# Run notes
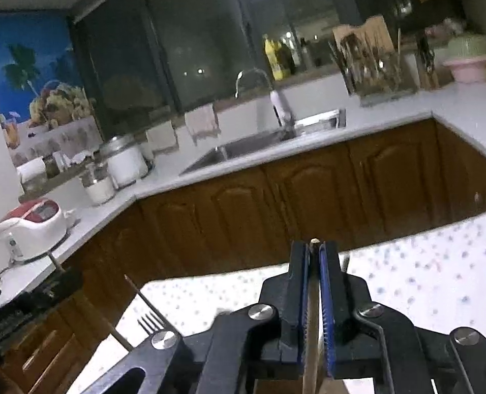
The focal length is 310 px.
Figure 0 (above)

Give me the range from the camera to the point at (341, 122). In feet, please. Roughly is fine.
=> 4
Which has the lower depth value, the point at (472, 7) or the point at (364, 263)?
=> point at (364, 263)
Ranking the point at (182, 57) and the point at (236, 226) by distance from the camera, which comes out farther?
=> point at (182, 57)
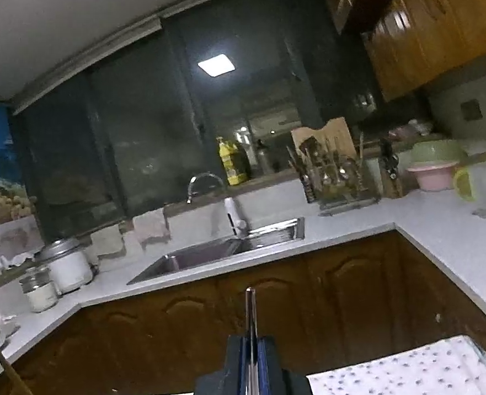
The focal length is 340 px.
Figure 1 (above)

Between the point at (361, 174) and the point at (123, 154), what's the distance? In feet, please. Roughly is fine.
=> 5
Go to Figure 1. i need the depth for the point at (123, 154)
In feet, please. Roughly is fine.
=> 7
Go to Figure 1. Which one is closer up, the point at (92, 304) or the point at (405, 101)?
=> point at (92, 304)
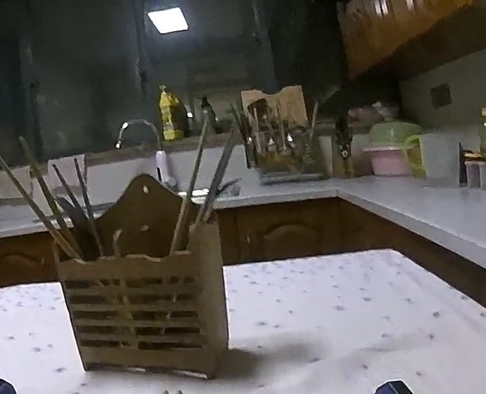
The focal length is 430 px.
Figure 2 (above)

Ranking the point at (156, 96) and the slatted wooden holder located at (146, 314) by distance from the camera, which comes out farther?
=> point at (156, 96)
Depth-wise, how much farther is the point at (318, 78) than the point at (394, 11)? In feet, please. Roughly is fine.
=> 3
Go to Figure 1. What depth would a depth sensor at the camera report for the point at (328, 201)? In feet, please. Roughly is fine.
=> 5
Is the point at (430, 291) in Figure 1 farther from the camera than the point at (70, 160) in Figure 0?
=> no
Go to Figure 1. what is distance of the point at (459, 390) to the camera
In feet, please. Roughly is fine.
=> 1
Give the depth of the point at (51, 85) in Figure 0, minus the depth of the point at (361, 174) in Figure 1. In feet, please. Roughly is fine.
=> 1
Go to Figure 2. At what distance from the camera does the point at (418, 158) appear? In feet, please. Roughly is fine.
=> 4
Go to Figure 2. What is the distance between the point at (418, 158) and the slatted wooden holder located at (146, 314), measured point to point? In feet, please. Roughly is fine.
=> 4
